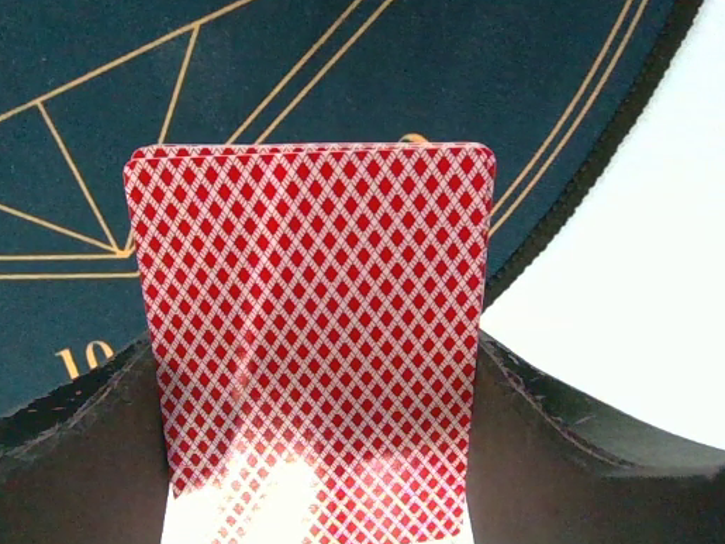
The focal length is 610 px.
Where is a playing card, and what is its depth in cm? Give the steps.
Pixel: (311, 252)
Opposite edges: (153, 350), (474, 345)
Apparent size = √((474 - 153)² + (350 - 345)²) = 321 px
Actual size ≈ 6.1 cm
Distance from the camera = focal length × actual size / apparent size = 610 × 6.1 / 321 = 11.6 cm
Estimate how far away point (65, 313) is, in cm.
22.8
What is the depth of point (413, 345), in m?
0.114
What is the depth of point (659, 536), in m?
0.055
